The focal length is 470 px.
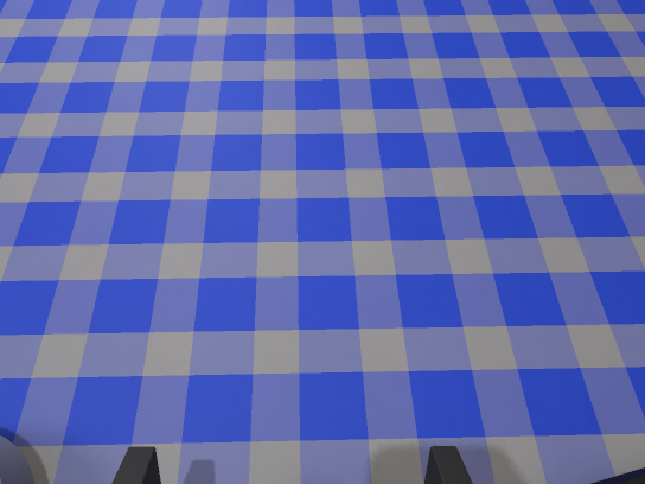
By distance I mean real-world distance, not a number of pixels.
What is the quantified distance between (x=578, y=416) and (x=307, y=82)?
0.184m

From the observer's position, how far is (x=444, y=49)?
255 mm

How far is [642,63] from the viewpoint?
25.3cm

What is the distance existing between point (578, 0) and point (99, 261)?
0.967 ft

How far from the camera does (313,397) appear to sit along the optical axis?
154 mm

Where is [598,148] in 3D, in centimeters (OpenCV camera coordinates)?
(12.4, -4.2, 21.9)

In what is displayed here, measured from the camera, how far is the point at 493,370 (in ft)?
0.530

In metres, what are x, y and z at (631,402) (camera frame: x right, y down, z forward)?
(0.102, 0.053, 0.158)

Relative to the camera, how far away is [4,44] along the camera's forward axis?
247 millimetres

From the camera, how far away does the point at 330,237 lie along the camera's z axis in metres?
0.189

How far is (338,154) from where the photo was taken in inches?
8.37

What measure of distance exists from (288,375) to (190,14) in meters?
0.213

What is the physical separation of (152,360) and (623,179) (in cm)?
20.6

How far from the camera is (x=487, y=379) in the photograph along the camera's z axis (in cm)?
16.0

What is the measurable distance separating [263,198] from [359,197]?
4.0 centimetres

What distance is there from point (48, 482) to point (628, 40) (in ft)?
1.086

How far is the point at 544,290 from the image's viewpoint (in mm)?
179

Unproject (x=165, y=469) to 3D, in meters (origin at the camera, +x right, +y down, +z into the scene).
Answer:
(-0.048, 0.070, 0.141)
